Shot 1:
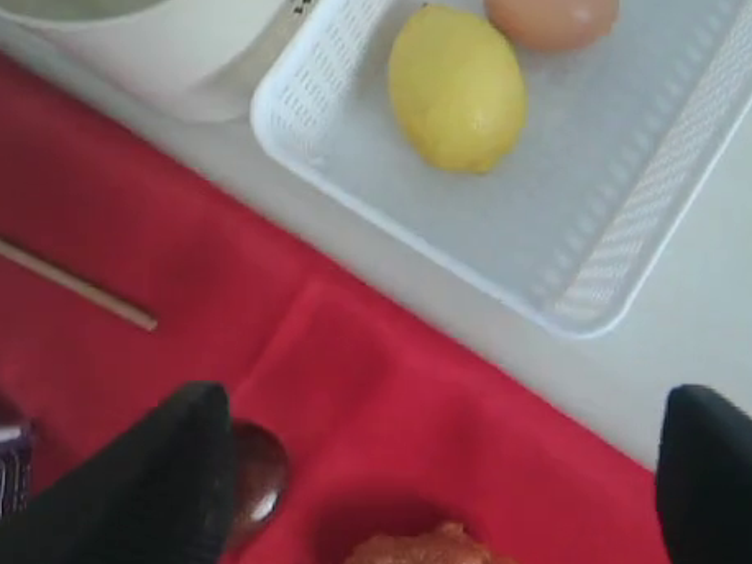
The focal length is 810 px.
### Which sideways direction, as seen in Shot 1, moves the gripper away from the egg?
Left.

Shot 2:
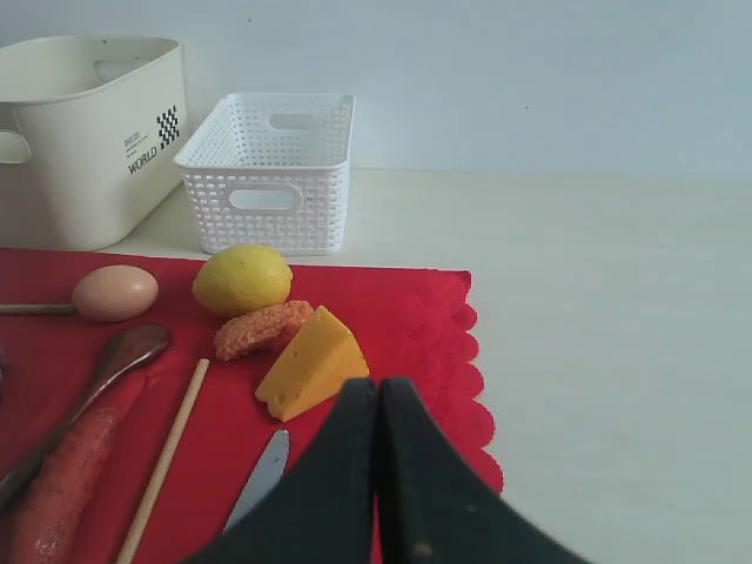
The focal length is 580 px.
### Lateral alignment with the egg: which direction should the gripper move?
Left.

